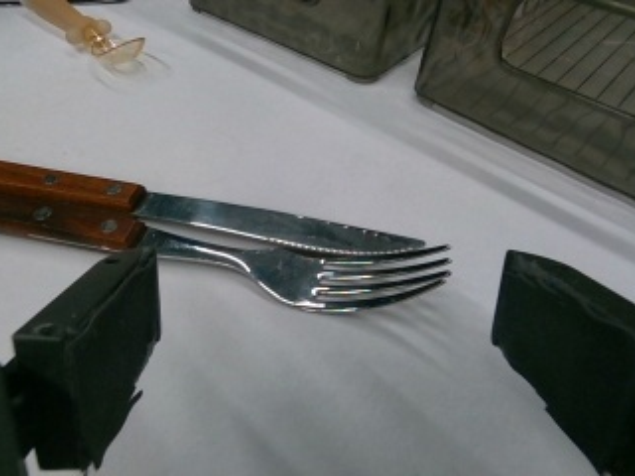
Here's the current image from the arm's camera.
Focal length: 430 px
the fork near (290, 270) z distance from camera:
146 mm.
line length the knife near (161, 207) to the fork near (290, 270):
56 mm.
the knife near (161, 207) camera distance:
158 mm.
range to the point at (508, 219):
171 mm.
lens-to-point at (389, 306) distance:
142 mm.
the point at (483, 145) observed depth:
200 mm.
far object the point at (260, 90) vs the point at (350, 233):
The point at (260, 90).
